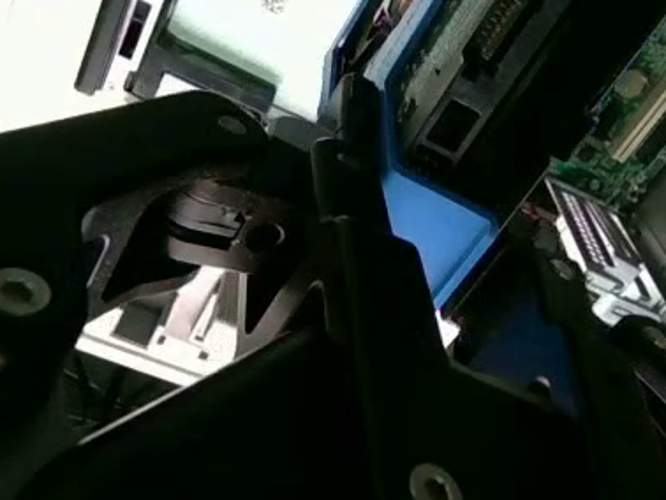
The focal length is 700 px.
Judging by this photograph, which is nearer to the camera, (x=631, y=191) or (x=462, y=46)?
(x=462, y=46)

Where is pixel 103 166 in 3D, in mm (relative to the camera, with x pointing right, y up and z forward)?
(-29, 11, 89)

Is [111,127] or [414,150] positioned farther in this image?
[414,150]

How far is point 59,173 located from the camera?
0.278 ft

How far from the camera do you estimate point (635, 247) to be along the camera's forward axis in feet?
1.509

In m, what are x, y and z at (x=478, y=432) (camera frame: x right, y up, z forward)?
(0.017, -0.021, 0.080)

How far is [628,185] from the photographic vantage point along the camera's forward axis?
48.5 centimetres

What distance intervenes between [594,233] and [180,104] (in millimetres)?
378

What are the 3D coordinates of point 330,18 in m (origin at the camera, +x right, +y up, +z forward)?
(-0.001, 0.098, 0.289)

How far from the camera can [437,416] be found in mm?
76

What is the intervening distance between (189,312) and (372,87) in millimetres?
453

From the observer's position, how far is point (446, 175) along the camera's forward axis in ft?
0.440

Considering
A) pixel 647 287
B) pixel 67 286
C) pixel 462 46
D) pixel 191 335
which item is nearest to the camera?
pixel 67 286

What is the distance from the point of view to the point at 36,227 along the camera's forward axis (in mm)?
77

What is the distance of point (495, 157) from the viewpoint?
131 mm

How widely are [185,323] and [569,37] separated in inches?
20.00

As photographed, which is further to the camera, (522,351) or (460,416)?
(522,351)

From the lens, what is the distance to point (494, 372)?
117 millimetres

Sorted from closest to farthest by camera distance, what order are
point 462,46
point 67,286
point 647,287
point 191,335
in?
point 67,286, point 462,46, point 647,287, point 191,335

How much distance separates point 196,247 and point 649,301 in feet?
1.163

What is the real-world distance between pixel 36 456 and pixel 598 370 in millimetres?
71

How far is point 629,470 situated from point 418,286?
1.32 inches

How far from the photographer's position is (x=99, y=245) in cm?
9.1
